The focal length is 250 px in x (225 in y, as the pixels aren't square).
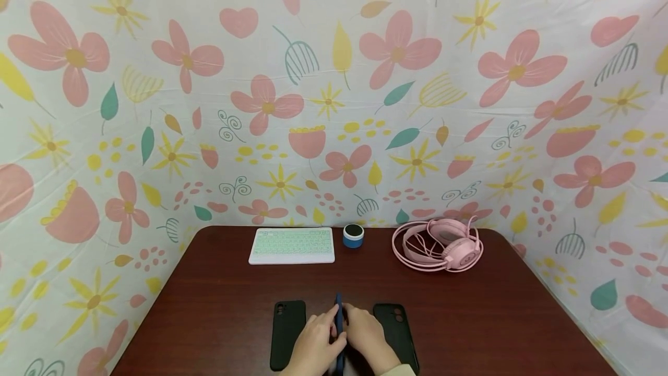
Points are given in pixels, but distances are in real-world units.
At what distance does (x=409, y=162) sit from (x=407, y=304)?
387 millimetres

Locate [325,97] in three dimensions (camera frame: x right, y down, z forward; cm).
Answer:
(0.1, -20.8, 51.2)

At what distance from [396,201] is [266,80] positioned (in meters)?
0.50

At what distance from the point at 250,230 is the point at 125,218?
0.38 m

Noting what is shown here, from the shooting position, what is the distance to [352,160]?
63.4cm

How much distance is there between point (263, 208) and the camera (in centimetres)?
76.5

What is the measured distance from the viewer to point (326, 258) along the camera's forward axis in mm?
721

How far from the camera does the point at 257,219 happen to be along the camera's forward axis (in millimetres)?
813

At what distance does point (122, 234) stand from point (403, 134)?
633mm

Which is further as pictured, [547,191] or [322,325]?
[547,191]

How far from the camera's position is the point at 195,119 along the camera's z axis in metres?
0.57

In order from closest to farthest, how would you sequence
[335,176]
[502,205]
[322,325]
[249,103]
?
[322,325] < [249,103] < [335,176] < [502,205]

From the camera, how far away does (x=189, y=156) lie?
0.66m

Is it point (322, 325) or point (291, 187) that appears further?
point (291, 187)

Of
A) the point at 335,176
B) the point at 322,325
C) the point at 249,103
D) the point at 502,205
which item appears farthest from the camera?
the point at 502,205

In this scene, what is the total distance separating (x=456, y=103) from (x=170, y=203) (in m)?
0.74

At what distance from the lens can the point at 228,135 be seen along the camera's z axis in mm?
582

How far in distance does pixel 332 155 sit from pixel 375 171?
136mm

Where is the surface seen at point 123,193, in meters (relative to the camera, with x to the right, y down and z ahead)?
(-0.401, 0.010, 0.494)

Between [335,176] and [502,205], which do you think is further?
[502,205]

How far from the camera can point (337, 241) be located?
796mm

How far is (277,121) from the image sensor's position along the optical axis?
1.825ft

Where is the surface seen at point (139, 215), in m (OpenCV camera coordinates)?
(-0.398, 0.064, 0.532)
